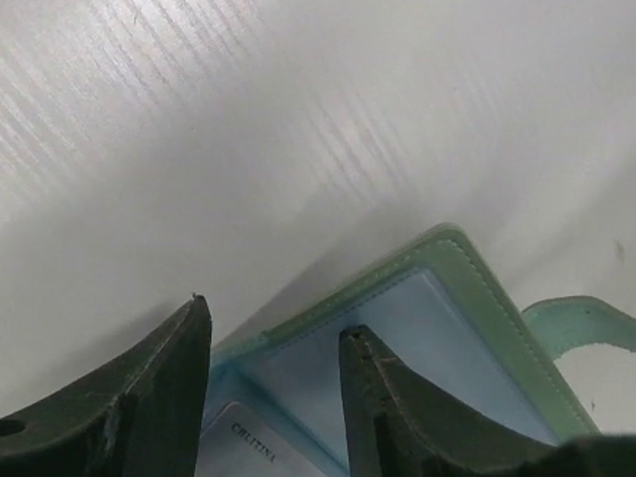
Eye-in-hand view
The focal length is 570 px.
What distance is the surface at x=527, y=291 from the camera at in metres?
Roughly 0.217 metres from the viewpoint.
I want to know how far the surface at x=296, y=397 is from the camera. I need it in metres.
Close to 0.165 metres.
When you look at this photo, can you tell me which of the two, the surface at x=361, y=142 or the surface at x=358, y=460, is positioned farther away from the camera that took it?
The more distant is the surface at x=361, y=142.
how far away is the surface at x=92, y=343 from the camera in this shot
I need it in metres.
0.150 metres, roughly.
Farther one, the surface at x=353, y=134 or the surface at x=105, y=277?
That's the surface at x=353, y=134.
